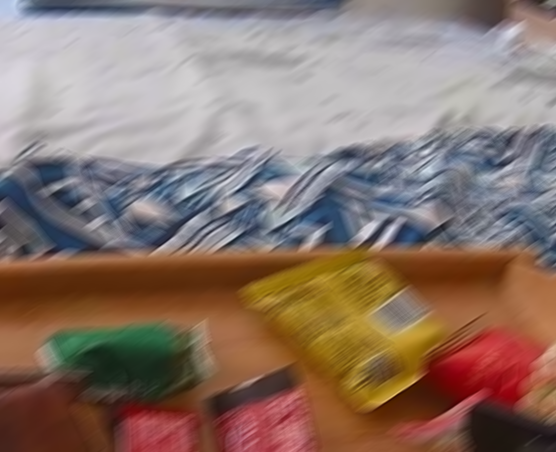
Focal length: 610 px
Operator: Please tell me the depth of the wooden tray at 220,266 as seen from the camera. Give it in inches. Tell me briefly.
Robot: About 11.9 inches from the camera.
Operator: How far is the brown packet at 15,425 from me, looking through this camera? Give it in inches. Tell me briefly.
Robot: Depth: 7.2 inches.
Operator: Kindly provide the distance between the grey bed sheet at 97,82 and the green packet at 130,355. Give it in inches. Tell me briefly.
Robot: Best guess: 19.4 inches.
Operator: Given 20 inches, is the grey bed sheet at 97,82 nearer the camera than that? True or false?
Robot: False.
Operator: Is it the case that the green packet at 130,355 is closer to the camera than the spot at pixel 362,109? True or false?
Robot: True.
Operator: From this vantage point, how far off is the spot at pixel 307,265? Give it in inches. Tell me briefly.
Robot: Roughly 12.3 inches.
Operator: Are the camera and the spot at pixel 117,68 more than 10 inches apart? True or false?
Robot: True.
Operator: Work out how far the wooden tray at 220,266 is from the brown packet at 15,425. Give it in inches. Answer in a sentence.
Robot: It comes to 5.5 inches.
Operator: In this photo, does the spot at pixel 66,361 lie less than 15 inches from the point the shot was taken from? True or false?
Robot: True.
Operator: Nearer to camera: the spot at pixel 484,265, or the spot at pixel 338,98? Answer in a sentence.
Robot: That's the spot at pixel 484,265.
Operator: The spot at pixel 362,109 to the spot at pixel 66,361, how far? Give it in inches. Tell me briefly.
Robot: 19.8 inches or so.
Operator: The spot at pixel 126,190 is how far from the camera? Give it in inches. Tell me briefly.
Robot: 15.7 inches from the camera.
